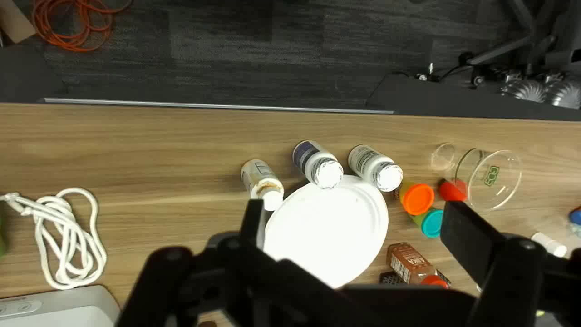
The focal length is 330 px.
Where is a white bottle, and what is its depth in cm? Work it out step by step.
Pixel: (263, 184)
Edge pixels: (249, 194), (275, 175)
Apparent size = √((275 - 249)² + (194 - 175)²) = 32 px
Physical size ≈ 3.9 cm
Distance = focal length · physical size / apparent size = 330 · 3.9 / 32 = 40.2 cm
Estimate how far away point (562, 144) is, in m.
0.646
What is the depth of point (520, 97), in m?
1.289
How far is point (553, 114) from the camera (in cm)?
86.1
